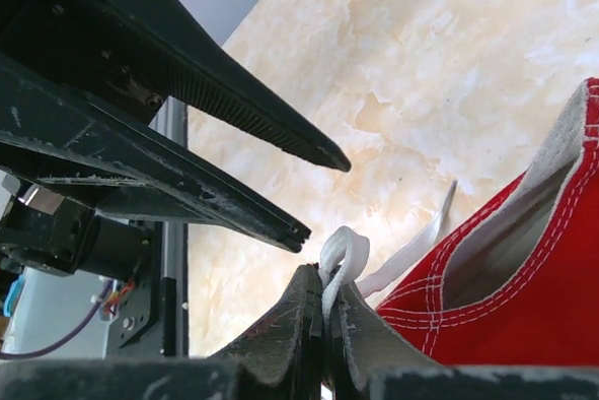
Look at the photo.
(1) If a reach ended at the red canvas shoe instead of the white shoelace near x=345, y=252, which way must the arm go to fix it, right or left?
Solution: Left
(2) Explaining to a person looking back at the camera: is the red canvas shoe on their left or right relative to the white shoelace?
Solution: Left
